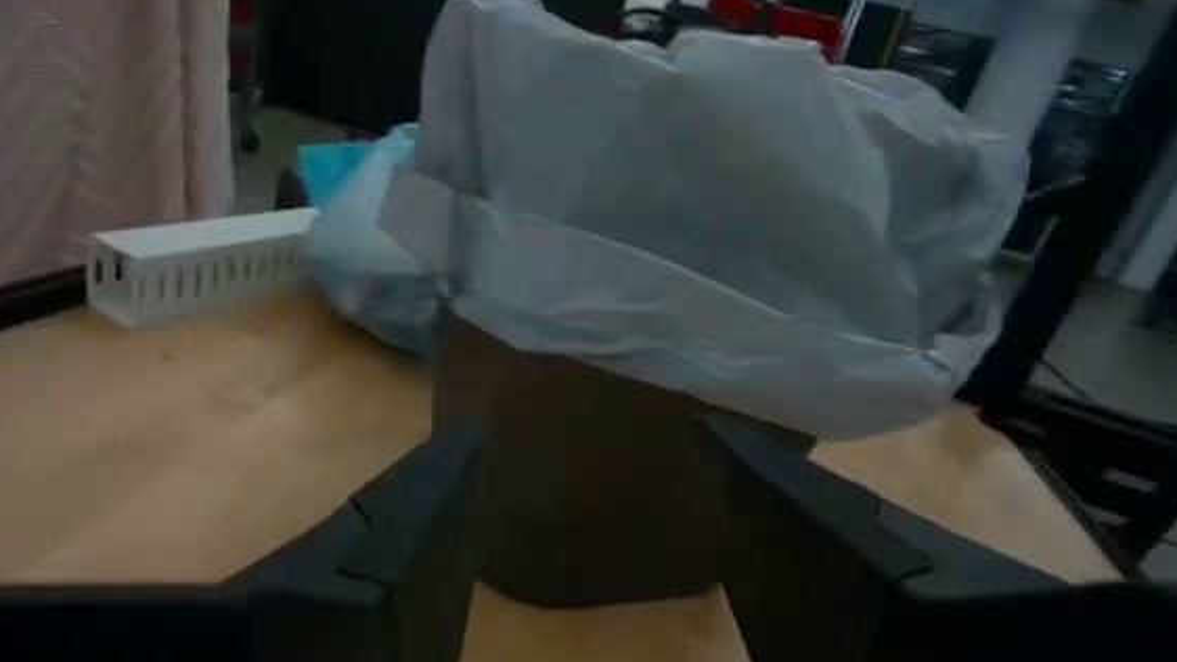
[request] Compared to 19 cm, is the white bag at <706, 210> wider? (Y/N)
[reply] N
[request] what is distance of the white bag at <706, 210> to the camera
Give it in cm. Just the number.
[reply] 22.0
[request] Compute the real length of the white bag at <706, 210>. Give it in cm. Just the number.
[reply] 21.3
